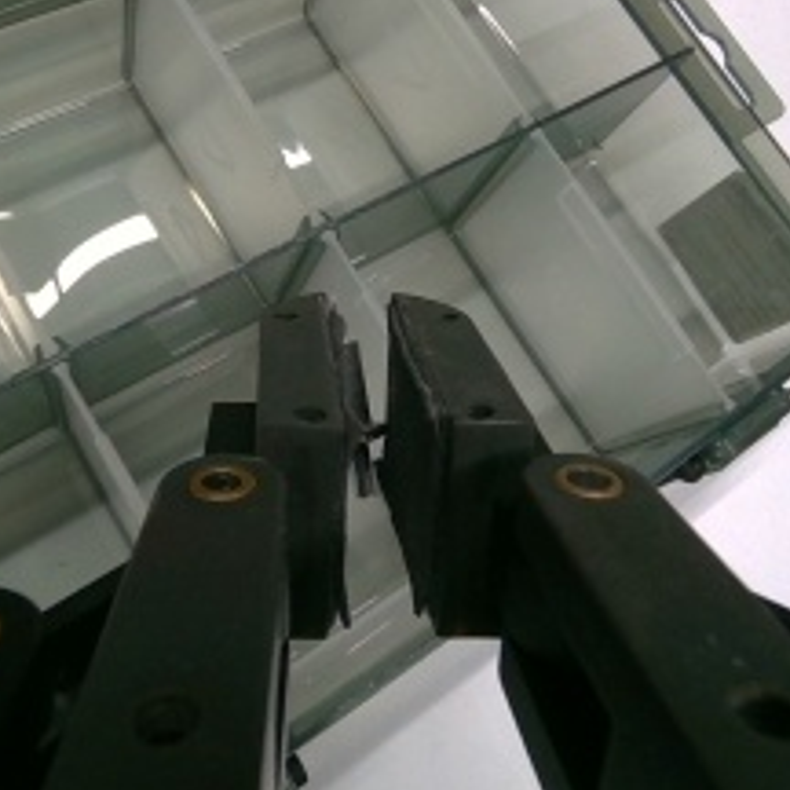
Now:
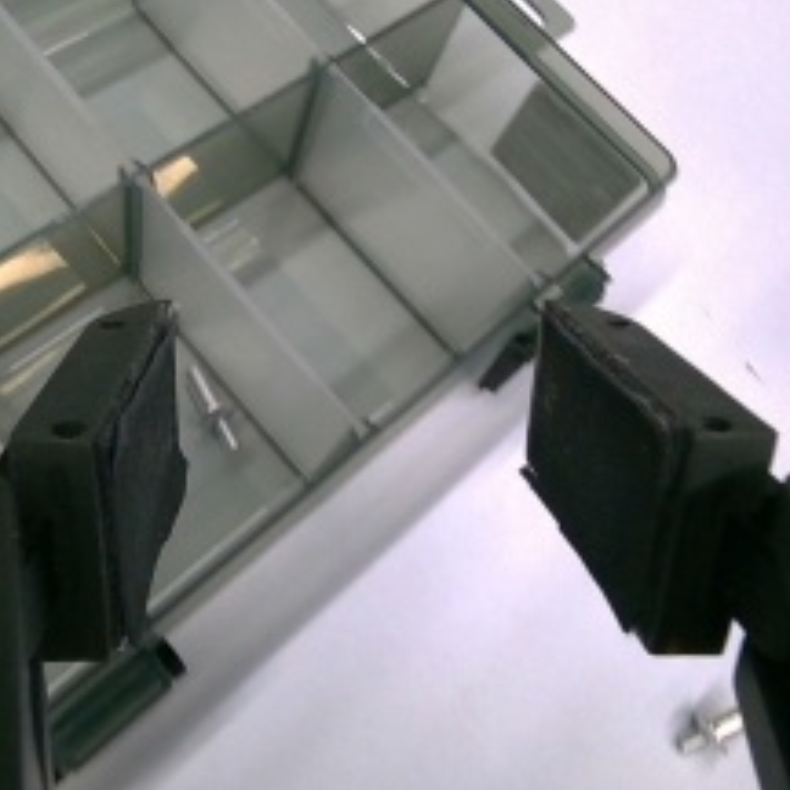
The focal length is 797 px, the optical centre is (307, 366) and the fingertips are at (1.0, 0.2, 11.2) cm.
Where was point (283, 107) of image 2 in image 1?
[471, 166]
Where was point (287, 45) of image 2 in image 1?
[484, 96]
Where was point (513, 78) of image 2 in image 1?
[704, 156]
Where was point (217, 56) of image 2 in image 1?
[390, 86]
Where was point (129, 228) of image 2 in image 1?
[292, 280]
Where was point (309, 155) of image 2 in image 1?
[476, 211]
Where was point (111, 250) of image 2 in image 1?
[263, 299]
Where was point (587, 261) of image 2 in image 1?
[777, 389]
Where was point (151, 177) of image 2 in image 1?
[337, 231]
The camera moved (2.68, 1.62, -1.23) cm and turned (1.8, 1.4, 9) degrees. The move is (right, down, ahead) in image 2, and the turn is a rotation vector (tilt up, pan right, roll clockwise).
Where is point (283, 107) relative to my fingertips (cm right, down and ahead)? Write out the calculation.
Match in image 1: (471, 166)
Lens distortion: small
Corrected for the turn = (471, 166) rotated by (-1.8, -1.4, -9) degrees = (419, 172)
Shift in x = 419 - 283 = 136 px
Pixels from centre = 419 - 307 = 112 px
Depth = (focal length * move right - pixels from centre * move ahead) / shift = (797 * 2.68 - 112 * (-1.23)) / 136 = (2135.96 - (-137.76)) / 136 = 2273.72 / 136 = 16.7 cm
Right of the camera = (x - centre x) * depth / focal length = (283 - 307) * 16.7 / 797 = -0.5 cm
Down from the camera = (y - centre y) * depth / focal length = (107 - 366) * 16.7 / 797 = -5.4 cm
Offset = (right, down, depth) - fingertips = (-0.5, -5.4, 16.7) - (1.0, 0.2, 11.2) = (-1.5, -5.6, 5.5) cm
Is that point where the fingertips would close? no
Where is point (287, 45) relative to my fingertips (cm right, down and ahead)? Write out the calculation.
Match in image 1: (484, 96)
Lens distortion: small
Corrected for the turn = (484, 96) rotated by (-1.8, -1.4, -9) degrees = (420, 102)
Shift in x = 420 - 287 = 133 px
Pixels from centre = 420 - 307 = 113 px
Depth = (focal length * move right - pixels from centre * move ahead) / shift = (797 * 2.68 - 113 * (-1.23)) / 133 = (2135.96 - (-138.99)) / 133 = 2274.95 / 133 = 17.1 cm
Right of the camera = (x - centre x) * depth / focal length = (287 - 307) * 17.1 / 797 = -0.4 cm
Down from the camera = (y - centre y) * depth / focal length = (45 - 366) * 17.1 / 797 = -6.9 cm
Offset = (right, down, depth) - fingertips = (-0.4, -6.9, 17.1) - (1.0, 0.2, 11.2) = (-1.4, -7.1, 5.9) cm
Is that point where the fingertips would close? no
